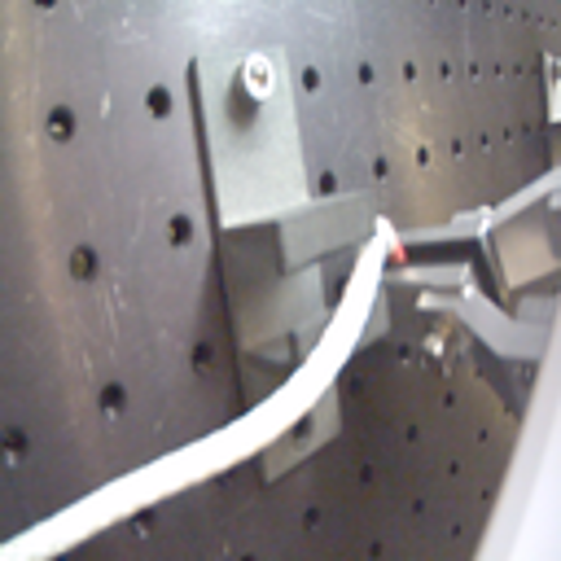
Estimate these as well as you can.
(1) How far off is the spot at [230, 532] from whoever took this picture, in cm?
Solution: Roughly 12cm.
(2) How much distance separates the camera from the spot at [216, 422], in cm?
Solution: 12cm.
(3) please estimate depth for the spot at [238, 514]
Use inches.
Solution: It's roughly 5in from the lens.
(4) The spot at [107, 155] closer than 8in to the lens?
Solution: Yes
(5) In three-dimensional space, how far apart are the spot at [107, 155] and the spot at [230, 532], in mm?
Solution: My estimate is 80mm.
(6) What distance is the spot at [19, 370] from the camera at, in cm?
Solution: Looks like 9cm.
